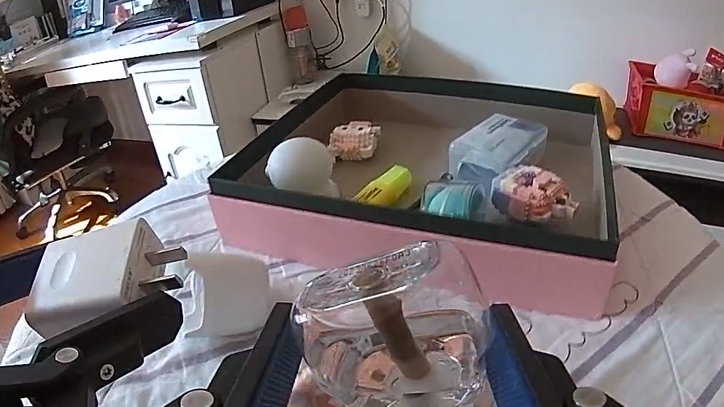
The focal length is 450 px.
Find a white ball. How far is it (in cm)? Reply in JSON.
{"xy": [301, 162], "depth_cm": 31.2}
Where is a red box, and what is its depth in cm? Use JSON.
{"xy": [695, 116], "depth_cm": 102.9}
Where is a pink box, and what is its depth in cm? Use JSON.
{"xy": [561, 268], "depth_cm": 24.1}
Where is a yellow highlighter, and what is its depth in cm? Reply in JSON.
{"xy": [379, 188], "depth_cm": 35.4}
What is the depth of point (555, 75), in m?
1.322
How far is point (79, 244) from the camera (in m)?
0.135
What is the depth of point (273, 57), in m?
1.340
